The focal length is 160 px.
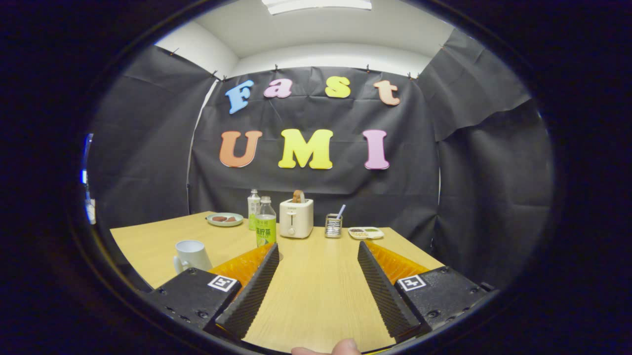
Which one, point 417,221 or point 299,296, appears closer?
point 299,296

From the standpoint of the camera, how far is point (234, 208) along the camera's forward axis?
89.5 centimetres

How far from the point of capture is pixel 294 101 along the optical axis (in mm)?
951

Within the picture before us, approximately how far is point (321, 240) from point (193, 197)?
0.993 m

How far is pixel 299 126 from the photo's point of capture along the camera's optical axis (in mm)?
941

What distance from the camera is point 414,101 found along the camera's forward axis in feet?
2.839

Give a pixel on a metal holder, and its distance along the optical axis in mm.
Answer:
[333, 226], 638 mm

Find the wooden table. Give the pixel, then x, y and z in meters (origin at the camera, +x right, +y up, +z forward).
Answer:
(316, 291), at (-0.009, -0.272, 0.257)

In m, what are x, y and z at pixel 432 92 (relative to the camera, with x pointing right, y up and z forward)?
(0.819, 0.740, 0.742)

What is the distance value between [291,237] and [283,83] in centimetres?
119.1

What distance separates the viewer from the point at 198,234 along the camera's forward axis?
1.478ft

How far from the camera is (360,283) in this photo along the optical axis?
11.12 inches

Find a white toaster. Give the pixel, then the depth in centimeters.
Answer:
[296,217], 60.7 centimeters

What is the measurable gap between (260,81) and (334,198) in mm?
1193

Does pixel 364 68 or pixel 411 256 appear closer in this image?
pixel 411 256

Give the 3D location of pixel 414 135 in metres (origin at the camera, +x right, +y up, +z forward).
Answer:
(0.612, 0.337, 0.857)

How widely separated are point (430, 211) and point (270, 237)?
0.916 metres

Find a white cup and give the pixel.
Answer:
(189, 256)

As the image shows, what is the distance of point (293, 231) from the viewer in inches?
23.55

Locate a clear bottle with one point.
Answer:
(265, 222)

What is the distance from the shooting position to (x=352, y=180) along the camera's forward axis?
2.901 feet

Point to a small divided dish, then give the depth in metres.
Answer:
[366,232], 0.614 metres

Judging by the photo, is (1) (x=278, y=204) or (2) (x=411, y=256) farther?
(1) (x=278, y=204)
